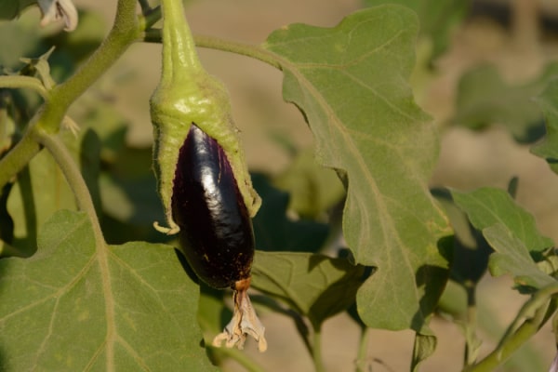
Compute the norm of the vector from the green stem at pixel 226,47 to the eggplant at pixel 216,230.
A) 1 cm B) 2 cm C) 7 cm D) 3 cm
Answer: C
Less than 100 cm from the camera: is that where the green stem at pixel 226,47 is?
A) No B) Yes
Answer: B
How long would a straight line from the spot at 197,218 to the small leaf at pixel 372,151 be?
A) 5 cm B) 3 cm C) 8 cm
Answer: C
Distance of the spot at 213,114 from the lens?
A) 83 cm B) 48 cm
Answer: B
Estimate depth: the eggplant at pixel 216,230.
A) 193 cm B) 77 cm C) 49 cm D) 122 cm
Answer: C
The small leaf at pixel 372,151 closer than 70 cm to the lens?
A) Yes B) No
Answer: A
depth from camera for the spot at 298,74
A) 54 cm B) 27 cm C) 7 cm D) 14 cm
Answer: A
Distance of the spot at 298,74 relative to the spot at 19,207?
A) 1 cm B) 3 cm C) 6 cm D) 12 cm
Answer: D
